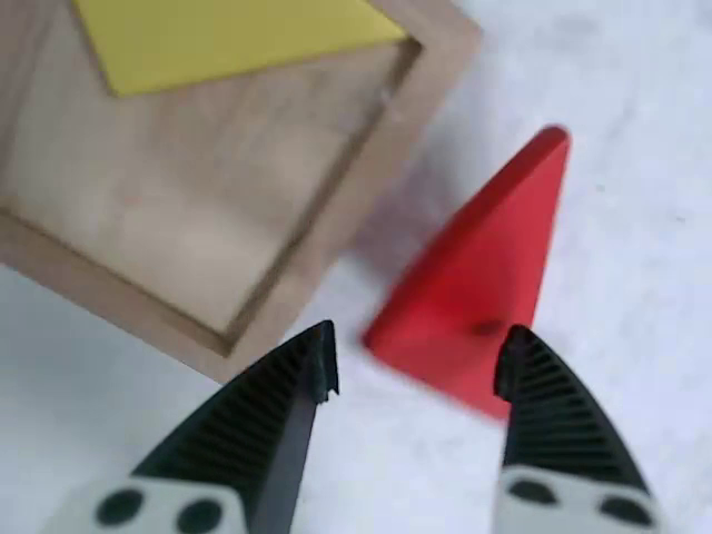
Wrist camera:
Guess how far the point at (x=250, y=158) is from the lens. Somewhere near 14.3 cm.
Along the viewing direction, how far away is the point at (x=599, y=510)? The depth is 7.2 cm.
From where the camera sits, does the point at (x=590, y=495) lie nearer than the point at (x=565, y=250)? yes
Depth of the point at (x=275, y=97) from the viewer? 13.5 cm, roughly.
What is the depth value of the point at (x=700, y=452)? 19.0 cm or so.
